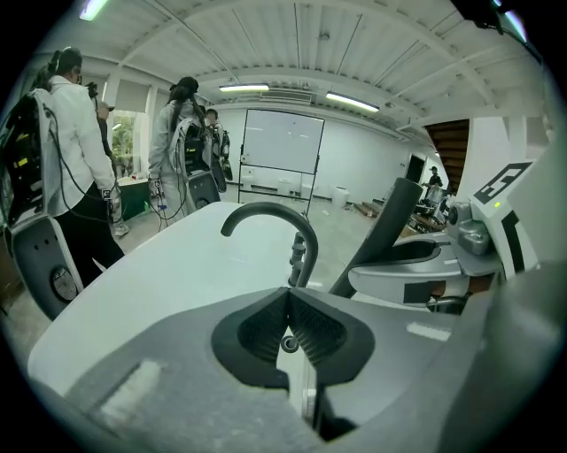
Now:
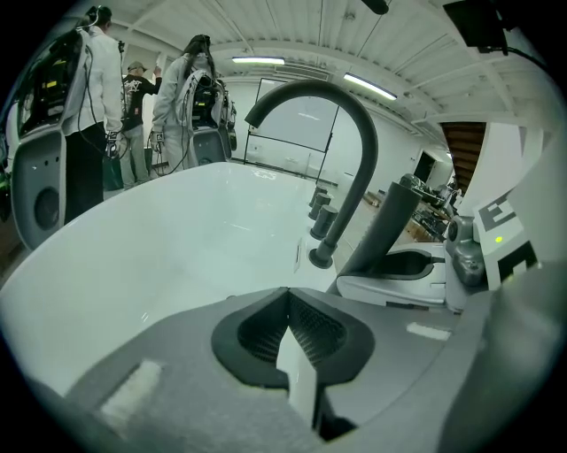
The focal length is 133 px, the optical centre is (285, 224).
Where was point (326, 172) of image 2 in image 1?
[319, 189]
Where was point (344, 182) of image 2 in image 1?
[337, 196]
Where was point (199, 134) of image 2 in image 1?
[193, 179]
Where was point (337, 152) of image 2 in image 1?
[328, 169]
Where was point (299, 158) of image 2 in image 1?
[291, 178]
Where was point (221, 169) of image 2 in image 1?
[216, 210]
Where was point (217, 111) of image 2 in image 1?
[207, 154]
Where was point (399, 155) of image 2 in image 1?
[388, 162]
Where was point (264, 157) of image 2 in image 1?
[258, 179]
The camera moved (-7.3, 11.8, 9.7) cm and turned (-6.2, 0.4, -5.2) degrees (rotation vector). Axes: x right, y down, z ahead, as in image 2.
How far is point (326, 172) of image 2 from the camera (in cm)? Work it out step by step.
In image 1: (319, 189)
Lens distortion: small
Corrected for the turn = (319, 189) rotated by (6.2, -0.4, 5.2) degrees = (323, 177)
Shift in y = 177 - 172 = 5 px, too small to triangulate
Estimated depth: about 357.8 cm
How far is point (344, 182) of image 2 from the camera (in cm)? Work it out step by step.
In image 1: (337, 196)
Lens distortion: small
Corrected for the turn = (337, 196) rotated by (6.2, -0.4, 5.2) degrees = (340, 186)
Shift in x = 340 - 344 = -4 px, too small to triangulate
Estimated depth: about 338.1 cm
